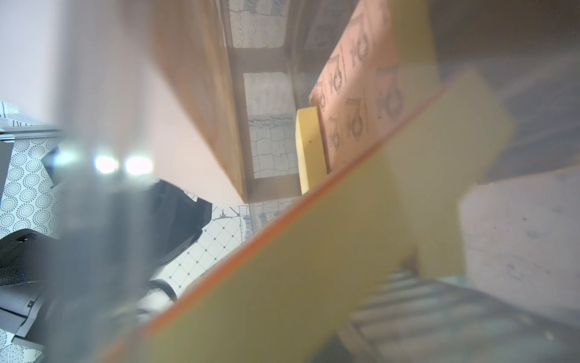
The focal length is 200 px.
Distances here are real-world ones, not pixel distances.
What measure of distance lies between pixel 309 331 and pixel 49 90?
203mm

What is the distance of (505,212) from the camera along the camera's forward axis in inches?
7.18

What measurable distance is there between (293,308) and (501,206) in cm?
23.2

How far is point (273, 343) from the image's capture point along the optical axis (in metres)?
0.063

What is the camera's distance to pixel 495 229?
191 millimetres

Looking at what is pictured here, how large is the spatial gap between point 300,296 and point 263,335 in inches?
0.60

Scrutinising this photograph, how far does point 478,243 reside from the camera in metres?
0.207

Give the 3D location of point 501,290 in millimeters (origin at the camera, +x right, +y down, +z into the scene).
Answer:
(202, 99, 190)

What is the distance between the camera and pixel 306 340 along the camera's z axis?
65 mm

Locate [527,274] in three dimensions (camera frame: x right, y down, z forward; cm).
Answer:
(20.4, 7.7, 17.2)

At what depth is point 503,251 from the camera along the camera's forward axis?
7.33 inches

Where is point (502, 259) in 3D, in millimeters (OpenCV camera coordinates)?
(200, 70, 188)

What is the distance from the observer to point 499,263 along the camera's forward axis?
19.0 cm

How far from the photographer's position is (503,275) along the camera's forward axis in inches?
7.39

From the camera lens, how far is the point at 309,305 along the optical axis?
0.055 m
